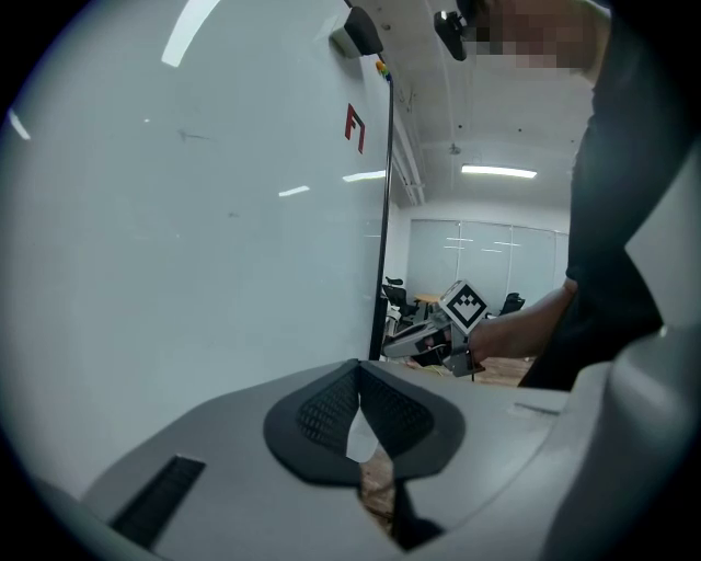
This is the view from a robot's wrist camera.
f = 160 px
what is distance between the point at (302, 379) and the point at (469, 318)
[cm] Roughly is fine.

roughly 26 centimetres

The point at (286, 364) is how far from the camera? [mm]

I'd estimate 130 millimetres.

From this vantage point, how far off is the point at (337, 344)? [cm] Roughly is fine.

I'd estimate 21 centimetres.

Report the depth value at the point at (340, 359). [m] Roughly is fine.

About 0.22 metres from the camera.

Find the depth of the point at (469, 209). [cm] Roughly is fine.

Roughly 278 centimetres.

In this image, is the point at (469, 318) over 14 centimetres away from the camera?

yes

